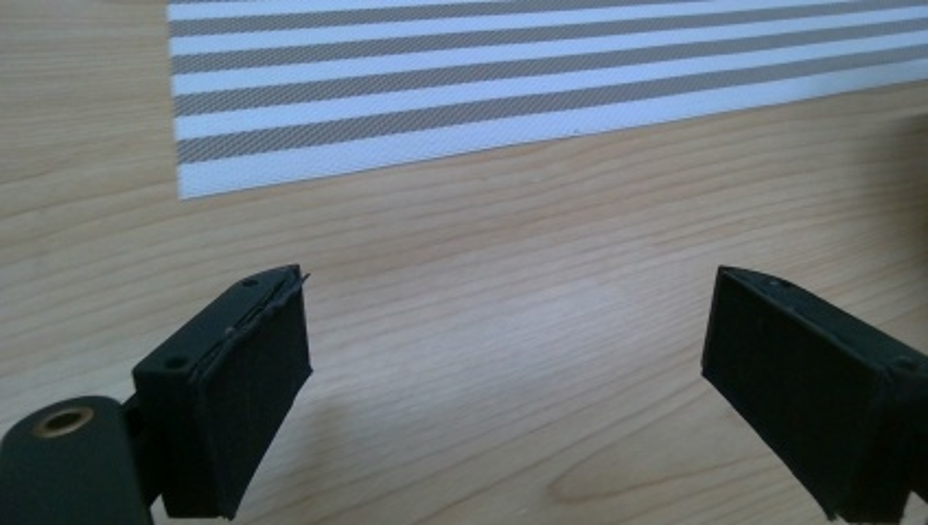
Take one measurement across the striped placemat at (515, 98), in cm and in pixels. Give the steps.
Physical span ≈ 28.0 cm
Opposite edges: (174, 98), (813, 98)
Span in the image = 813 − 174 = 639 px
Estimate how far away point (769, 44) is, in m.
0.249
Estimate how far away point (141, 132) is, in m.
0.157
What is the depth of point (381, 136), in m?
0.172
